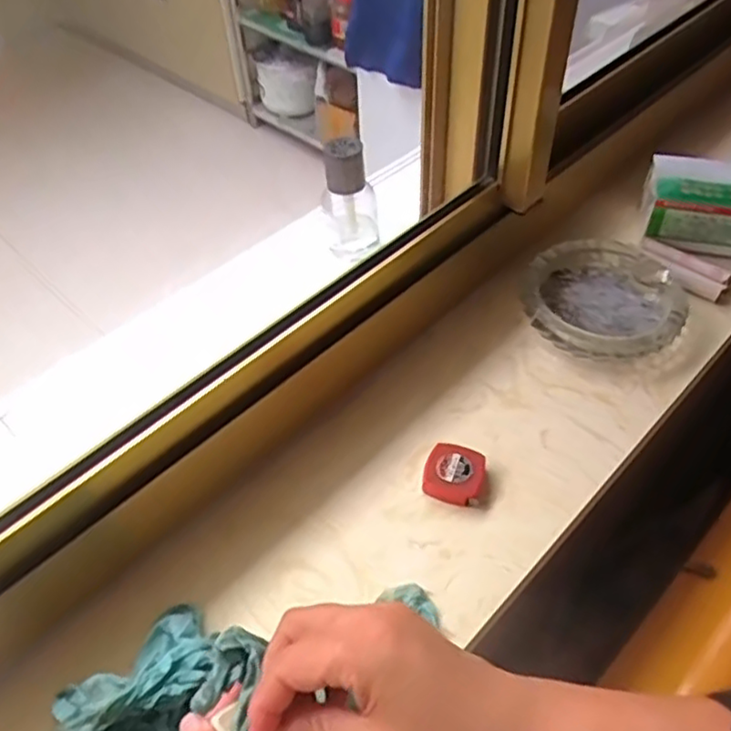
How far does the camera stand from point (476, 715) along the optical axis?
0.278 meters

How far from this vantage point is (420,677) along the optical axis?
0.279 meters

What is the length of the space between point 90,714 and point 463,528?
284 mm

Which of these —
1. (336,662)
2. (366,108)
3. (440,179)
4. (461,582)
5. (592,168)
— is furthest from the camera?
(366,108)

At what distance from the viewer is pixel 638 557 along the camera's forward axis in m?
1.233

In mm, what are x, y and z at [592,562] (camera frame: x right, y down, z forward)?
(419, 364, 1232)

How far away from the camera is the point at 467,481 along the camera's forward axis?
528mm

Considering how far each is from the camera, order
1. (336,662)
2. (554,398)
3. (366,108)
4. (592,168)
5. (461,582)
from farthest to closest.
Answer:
(366,108) → (592,168) → (554,398) → (461,582) → (336,662)

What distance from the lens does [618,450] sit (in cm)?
56.9

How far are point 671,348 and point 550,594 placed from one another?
690 mm

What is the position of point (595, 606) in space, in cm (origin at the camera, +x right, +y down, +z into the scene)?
(40.9, 42.8, 118.7)

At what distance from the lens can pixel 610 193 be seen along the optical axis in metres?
0.821

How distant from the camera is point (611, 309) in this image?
26.28 inches

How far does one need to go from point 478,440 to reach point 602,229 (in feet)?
1.301

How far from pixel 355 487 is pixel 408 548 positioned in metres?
0.071

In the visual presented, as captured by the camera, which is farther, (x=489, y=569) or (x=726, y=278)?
(x=726, y=278)

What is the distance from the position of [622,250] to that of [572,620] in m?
0.745

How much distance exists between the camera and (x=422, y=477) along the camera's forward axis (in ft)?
1.797

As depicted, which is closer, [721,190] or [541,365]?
[541,365]

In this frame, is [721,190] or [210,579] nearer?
[210,579]

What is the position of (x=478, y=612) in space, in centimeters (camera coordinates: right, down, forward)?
(8.1, 17.7, 47.7)

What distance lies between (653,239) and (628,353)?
0.187 m

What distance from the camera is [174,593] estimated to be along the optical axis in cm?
52.1
